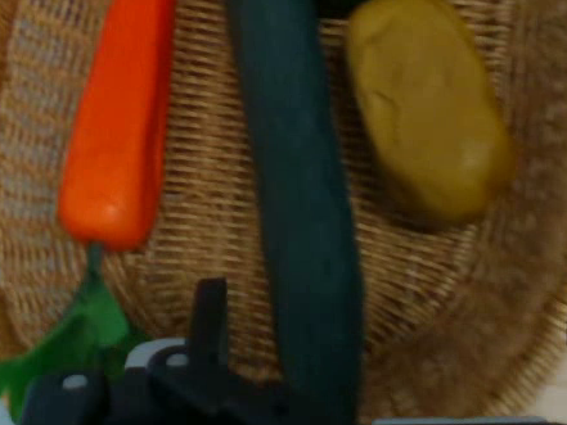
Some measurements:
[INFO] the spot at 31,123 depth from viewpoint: 35.2 centimeters.
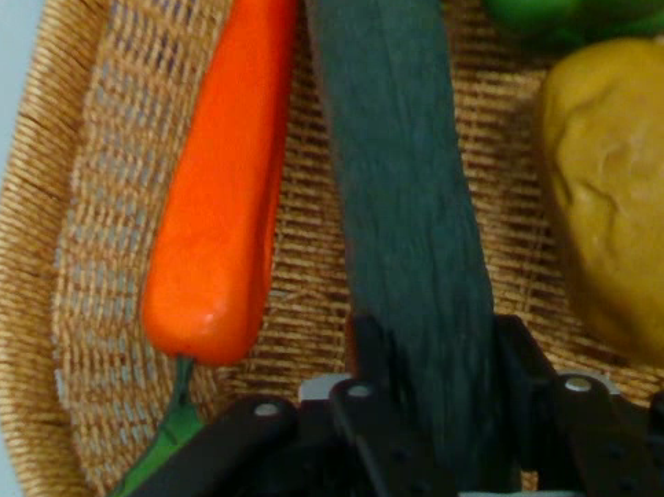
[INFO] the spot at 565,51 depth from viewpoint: 26.8 centimeters.
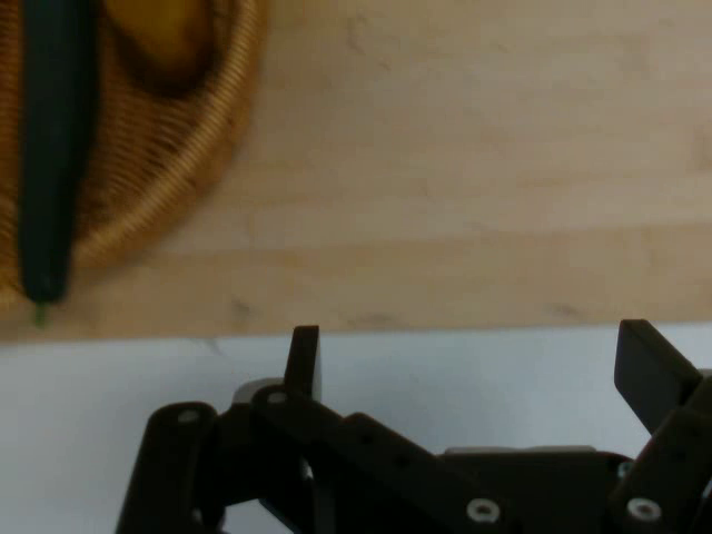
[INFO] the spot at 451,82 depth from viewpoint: 35.8 centimeters.
